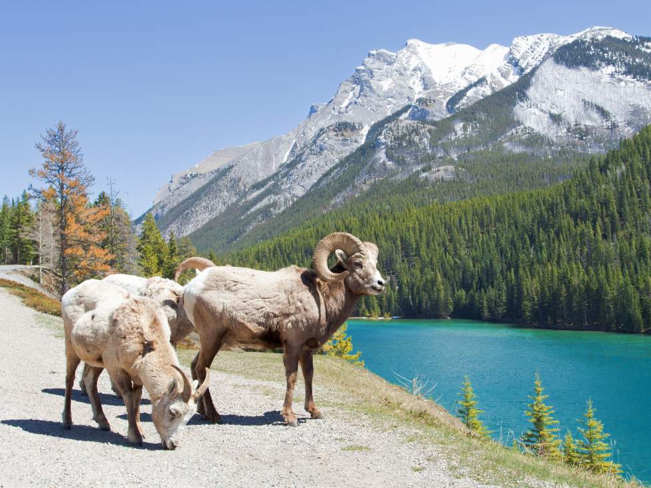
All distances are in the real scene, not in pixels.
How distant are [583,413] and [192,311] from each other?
31902 millimetres

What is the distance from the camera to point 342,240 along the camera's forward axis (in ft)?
39.6

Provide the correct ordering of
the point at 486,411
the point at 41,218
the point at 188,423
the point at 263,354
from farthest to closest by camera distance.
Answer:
the point at 41,218, the point at 486,411, the point at 263,354, the point at 188,423

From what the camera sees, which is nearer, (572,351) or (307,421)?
(307,421)

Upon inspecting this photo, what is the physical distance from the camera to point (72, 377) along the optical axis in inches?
381

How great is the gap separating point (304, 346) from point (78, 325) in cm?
434

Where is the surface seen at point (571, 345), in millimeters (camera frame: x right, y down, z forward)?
(32617, 13484, 74041)

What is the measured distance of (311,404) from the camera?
1187cm

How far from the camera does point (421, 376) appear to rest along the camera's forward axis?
4525 centimetres

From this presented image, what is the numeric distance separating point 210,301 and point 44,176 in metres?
33.9

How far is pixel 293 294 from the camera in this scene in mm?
11451

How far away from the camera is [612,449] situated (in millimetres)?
28347

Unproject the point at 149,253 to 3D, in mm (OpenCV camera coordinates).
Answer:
(-21740, 1242, 69308)

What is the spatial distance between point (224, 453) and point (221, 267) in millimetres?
4048

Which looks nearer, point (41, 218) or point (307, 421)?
point (307, 421)

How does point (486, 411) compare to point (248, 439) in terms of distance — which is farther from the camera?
point (486, 411)

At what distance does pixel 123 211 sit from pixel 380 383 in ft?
147

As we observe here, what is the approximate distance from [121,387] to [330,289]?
15.1 ft

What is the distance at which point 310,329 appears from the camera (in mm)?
11331

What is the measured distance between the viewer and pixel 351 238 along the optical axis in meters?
11.9

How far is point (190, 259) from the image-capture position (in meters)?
13.1

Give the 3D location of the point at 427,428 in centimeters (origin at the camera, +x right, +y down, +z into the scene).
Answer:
(212, 385, 1165)

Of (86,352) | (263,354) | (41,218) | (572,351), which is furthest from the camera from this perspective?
(572,351)
